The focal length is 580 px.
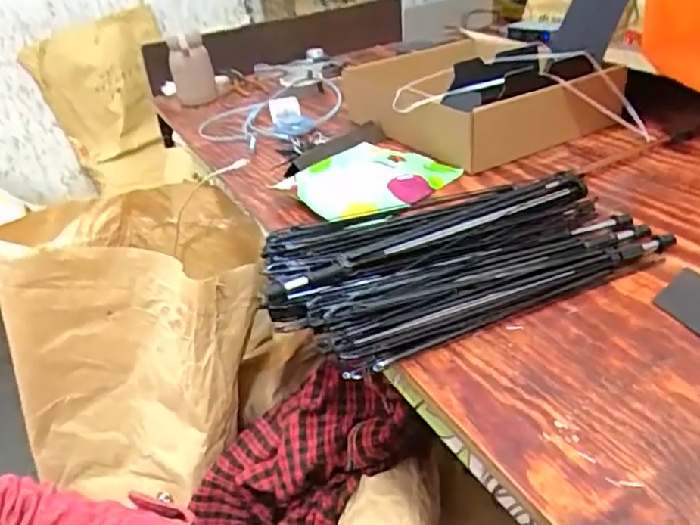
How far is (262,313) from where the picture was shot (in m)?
1.090

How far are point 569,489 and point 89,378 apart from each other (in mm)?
721

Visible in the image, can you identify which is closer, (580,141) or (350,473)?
(350,473)

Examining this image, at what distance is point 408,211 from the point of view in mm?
581

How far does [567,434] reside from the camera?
1.228 ft

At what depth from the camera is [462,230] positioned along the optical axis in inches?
21.08

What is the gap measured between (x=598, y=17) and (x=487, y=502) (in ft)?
2.061

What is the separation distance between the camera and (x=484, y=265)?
20.00 inches

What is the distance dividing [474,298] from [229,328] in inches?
14.27

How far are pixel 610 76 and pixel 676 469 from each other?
65.5cm

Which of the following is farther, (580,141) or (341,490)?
(580,141)

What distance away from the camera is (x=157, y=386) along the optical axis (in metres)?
0.824

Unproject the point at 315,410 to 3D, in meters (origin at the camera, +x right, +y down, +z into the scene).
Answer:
(-0.041, 0.173, 0.680)

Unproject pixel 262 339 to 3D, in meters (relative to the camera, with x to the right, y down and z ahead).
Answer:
(-0.172, 0.150, 1.136)

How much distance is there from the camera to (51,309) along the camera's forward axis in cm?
77.2

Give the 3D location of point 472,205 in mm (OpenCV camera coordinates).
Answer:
(119, -55, 562)

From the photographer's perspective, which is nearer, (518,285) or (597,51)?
(518,285)

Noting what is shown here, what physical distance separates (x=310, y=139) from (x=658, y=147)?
0.499 metres

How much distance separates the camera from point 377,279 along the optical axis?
49.7 cm

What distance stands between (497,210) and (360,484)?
34.7 cm

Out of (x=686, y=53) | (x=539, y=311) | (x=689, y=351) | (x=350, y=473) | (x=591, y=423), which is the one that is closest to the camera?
(x=591, y=423)

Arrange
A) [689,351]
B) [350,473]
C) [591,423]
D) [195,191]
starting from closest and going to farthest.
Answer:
[591,423] → [689,351] → [350,473] → [195,191]

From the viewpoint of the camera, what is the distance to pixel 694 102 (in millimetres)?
836
